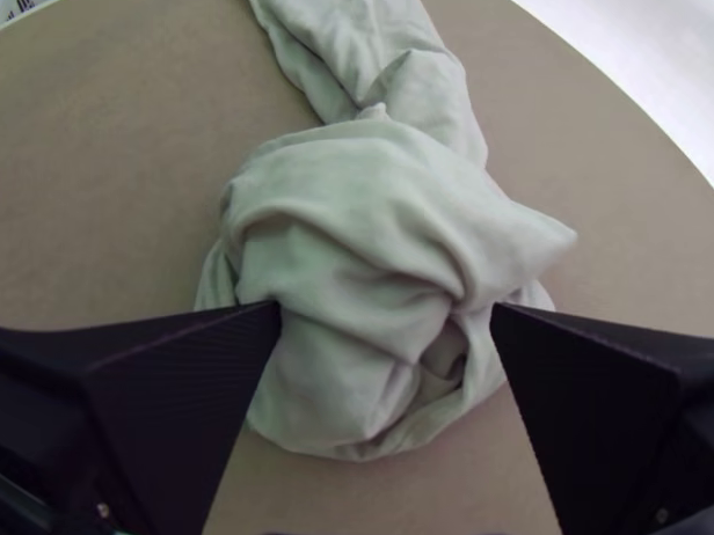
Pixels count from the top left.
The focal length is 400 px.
Q1. What's the depth to the shirt at pixel (x=352, y=235)?
A1. 110 mm

Q2. what is distance of the spot at (x=179, y=268) to the camera
A2. 208 mm

Q3. How far is the spot at (x=322, y=2) from where the picture was taken?
A3. 298 mm

Q4. Tell me the distance from the camera to the spot at (x=66, y=231).
A4. 210 mm

Q5. Would you say the spot at (x=354, y=473) is behind the spot at (x=416, y=265), depth-wise, from the camera's view?
A5. yes

